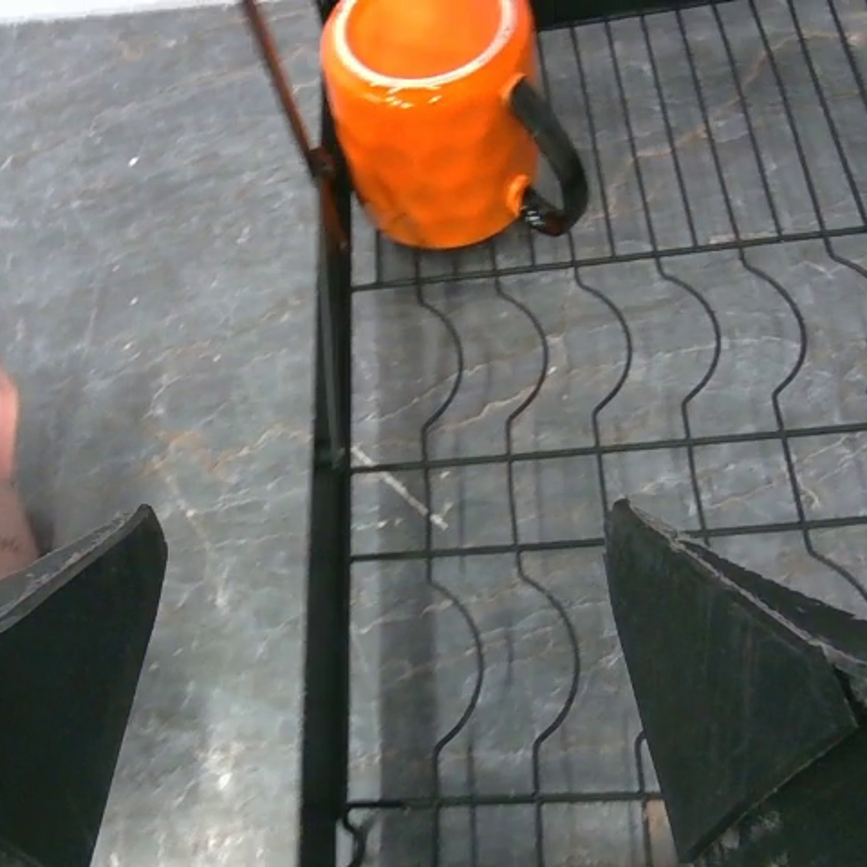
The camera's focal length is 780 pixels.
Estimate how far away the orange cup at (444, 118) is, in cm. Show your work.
Actual size ~ 8.5 cm
Opposite edges: (336, 132), (545, 105)
Size in pixels = sqrt((545 - 336)**2 + (132 - 105)**2) = 211 px
Depth = focal length * actual size / size in pixels = 780 * 8.5 / 211 = 31.4 cm
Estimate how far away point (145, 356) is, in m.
0.40
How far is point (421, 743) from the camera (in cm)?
30.2
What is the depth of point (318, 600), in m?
0.27
